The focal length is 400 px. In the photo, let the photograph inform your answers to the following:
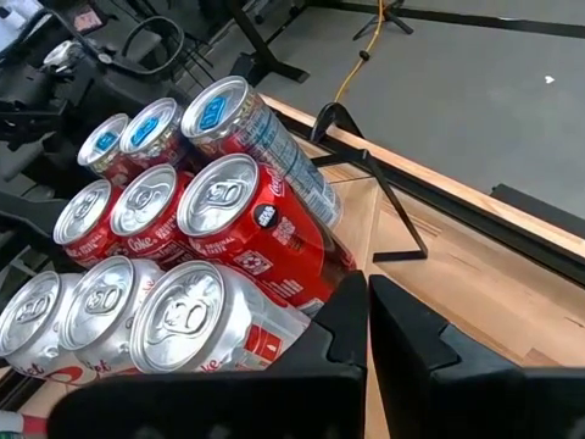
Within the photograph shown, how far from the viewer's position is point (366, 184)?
0.337m

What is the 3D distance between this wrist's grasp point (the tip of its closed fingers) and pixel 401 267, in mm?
350

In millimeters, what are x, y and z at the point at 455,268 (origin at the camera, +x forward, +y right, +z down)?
(403, 173, 53)

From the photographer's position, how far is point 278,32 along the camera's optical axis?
118.84 inches

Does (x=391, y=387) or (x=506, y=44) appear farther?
(x=506, y=44)

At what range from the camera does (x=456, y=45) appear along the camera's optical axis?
191.1cm

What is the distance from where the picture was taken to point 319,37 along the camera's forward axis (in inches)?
105.71

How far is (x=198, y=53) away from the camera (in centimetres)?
345.6

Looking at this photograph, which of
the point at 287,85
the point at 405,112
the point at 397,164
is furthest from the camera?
the point at 287,85

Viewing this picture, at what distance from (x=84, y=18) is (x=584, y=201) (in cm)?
166.6

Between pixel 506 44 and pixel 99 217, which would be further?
pixel 506 44

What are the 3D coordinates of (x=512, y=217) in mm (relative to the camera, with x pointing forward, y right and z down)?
(383, 227, -2)

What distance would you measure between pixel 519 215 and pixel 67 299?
0.393m

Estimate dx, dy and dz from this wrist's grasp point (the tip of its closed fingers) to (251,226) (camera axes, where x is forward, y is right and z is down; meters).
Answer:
(0.098, -0.043, -0.015)

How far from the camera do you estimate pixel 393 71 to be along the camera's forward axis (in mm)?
2068

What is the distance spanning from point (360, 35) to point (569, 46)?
1249mm

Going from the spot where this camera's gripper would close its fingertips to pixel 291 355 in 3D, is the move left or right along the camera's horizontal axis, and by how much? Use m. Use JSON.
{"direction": "left", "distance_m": 0.023}

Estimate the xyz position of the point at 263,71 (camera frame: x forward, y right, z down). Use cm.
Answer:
(274.8, -19.0, -101.9)

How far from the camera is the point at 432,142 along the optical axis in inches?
65.08

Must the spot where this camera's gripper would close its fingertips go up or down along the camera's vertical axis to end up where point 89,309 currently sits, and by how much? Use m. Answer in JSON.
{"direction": "down", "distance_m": 0.030}

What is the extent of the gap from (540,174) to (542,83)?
47.1 centimetres

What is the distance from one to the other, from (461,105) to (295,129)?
129.1 centimetres

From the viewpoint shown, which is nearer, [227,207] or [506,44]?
[227,207]

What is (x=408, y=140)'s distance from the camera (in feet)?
5.687

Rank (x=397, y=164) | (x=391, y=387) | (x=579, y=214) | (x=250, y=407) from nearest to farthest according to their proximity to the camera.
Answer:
(x=250, y=407) < (x=391, y=387) < (x=397, y=164) < (x=579, y=214)

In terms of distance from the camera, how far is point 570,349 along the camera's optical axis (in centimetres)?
30.8

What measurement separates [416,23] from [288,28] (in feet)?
3.789
